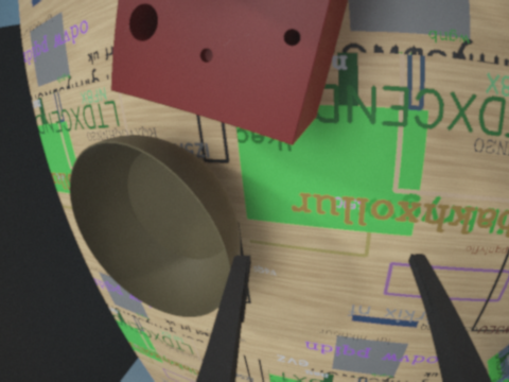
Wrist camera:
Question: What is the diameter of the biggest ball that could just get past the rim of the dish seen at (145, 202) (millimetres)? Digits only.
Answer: 132

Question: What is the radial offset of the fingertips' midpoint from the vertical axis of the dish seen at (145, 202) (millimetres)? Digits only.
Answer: 128

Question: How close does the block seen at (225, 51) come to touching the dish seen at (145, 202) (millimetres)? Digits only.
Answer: 27

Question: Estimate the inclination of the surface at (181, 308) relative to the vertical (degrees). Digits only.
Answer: 5

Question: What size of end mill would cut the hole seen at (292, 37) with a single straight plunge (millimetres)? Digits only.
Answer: 6

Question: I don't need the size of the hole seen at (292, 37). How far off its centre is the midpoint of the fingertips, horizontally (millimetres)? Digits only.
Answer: 79

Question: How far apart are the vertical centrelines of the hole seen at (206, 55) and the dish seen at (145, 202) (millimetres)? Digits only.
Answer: 126

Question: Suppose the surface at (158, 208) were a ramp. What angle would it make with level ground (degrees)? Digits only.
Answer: 0

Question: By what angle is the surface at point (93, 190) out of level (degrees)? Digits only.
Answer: 71

